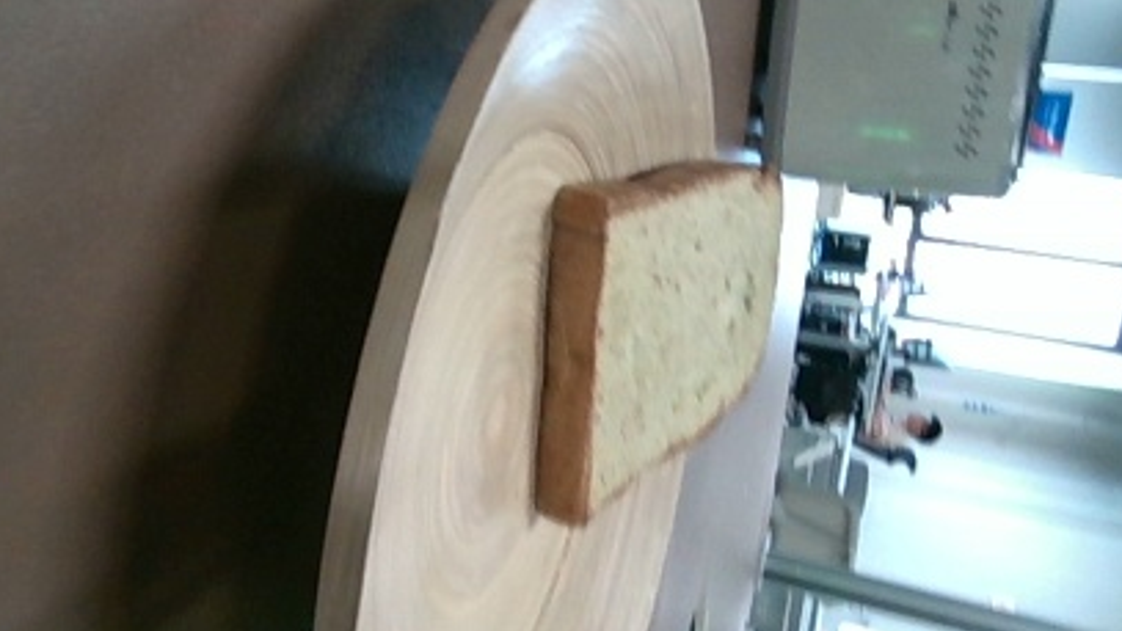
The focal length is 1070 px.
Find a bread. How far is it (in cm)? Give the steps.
Location: (663, 254)
Opposite edges: (650, 466), (669, 167)
Size in the image = √((669 − 650)² + (466 − 167)²) = 300 px
Actual size ≈ 10.3 cm
Distance = focal length × actual size / size in the image = 1070 × 10.3 / 300 = 36.7 cm
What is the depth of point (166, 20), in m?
0.180
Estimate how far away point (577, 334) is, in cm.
31.3
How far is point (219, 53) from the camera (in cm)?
19.5
